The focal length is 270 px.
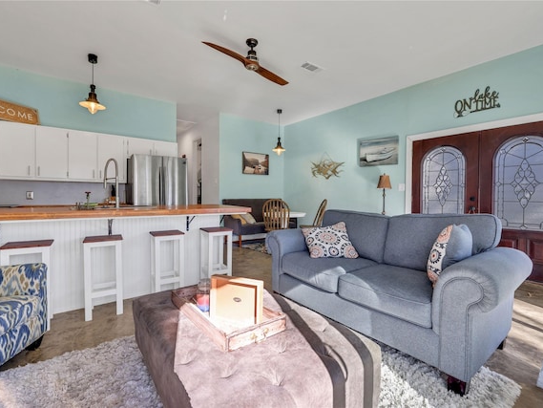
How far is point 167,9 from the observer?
8.40ft

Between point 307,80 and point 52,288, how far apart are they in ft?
13.4

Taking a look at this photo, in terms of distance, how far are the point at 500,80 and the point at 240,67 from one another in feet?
11.2

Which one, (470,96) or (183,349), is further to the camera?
(470,96)

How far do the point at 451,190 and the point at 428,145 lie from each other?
2.55 ft

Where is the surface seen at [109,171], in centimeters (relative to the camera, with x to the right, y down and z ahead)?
(-263, -52, 436)

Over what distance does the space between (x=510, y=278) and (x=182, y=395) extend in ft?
5.52

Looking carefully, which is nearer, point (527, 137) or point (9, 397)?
point (9, 397)

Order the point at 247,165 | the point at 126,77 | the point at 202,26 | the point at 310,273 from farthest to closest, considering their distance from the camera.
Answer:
1. the point at 247,165
2. the point at 126,77
3. the point at 202,26
4. the point at 310,273

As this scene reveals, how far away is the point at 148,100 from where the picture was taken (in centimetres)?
485

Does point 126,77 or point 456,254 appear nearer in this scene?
point 456,254

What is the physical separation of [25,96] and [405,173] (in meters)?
5.91

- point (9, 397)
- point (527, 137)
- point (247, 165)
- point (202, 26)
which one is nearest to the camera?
point (9, 397)

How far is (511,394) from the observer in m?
1.47

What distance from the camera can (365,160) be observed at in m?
5.10

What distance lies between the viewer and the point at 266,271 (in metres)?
3.71

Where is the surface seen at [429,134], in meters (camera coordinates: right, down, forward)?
(2.44, -1.07, 4.18)

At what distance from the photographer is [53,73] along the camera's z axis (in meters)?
3.89

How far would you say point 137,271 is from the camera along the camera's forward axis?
282 cm

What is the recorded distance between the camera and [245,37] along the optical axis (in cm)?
303

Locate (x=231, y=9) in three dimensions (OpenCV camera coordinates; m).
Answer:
(-0.38, -1.84, 2.54)

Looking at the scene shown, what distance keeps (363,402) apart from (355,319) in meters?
0.88

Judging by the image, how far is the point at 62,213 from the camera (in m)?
2.10
